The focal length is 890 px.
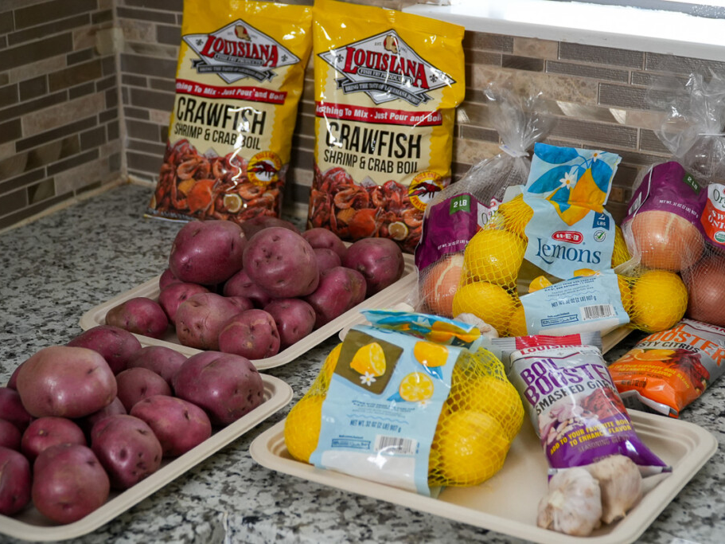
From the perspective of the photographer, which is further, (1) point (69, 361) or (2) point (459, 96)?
(2) point (459, 96)

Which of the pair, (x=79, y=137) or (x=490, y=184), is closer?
(x=490, y=184)

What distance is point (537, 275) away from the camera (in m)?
1.20

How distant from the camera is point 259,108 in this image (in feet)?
5.14

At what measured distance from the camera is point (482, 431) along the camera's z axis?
0.87 metres

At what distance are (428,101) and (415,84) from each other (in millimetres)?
34

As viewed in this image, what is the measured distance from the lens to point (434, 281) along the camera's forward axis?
1241 millimetres

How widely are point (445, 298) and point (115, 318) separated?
0.45m

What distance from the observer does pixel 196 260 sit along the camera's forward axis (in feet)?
4.05

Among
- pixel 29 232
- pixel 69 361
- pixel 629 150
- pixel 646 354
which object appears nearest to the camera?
pixel 69 361

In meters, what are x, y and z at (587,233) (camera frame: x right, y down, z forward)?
(0.31, -0.05, 1.20)

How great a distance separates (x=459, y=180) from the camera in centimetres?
145

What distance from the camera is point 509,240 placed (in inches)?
46.9

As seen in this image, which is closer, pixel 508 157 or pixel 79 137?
pixel 508 157

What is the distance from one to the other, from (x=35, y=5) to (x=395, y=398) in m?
1.09

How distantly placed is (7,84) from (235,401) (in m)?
0.88

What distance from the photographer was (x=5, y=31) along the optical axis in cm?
152

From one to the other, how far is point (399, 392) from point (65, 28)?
1.12 metres

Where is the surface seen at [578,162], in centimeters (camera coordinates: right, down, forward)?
(30, -15, 123)

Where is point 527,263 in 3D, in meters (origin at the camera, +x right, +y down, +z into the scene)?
(0.22, -0.01, 1.20)

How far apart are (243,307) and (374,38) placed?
1.73ft

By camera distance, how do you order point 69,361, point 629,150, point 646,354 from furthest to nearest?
point 629,150
point 646,354
point 69,361

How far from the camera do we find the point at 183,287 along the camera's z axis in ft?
4.08
